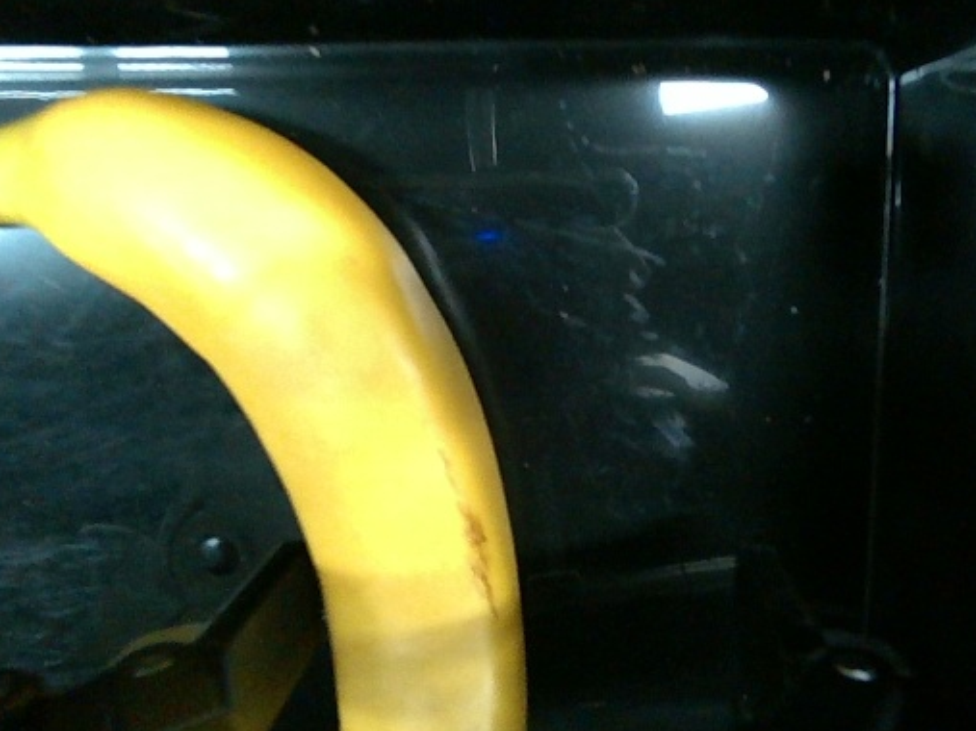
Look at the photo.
To grab the banana located at 368,401, do I steer left or right?
(a) left
(b) right
a
How big a vertical shift, in the tool frame, aims the gripper at the banana located at 368,401?
(a) 0.05 m up
(b) 0.05 m down
a
